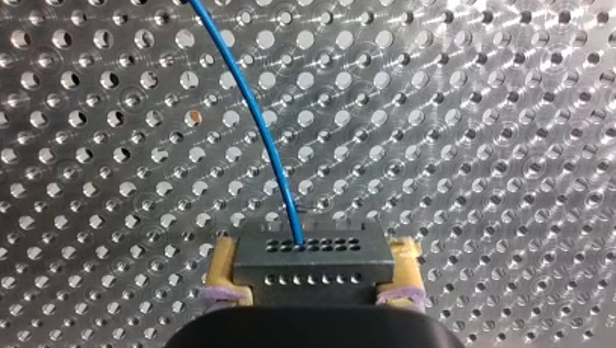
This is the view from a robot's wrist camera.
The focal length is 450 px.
(1) what is distance of the perforated metal table near (477, 147) to the camera
Use centimetres.
Solution: About 25.3 cm
(2) Compute the norm of the vector from the perforated metal table near (477, 147) to the surface at (394, 171). Use centimetres.
Solution: About 4.7 cm
(3) Which sits closer to the camera, the surface at (459, 76) or the surface at (170, 294), in this frame?
Solution: The surface at (459, 76)
(4) Along the viewing direction, how far away is the surface at (606, 324)? Use centimetres.
Solution: About 29.9 cm
(5) What depth does the camera see the surface at (24, 87) at? Use centimetres.
Solution: About 23.3 cm
(6) What distance separates the surface at (324, 170) from the camera? Use centimetres.
Solution: About 25.7 cm
(7) What's the distance from my viewpoint to the surface at (394, 171)? Use centimetres.
Solution: About 25.7 cm
(8) Can you tell how far the surface at (79, 201) is from the camera? Use centimetres.
Solution: About 25.5 cm
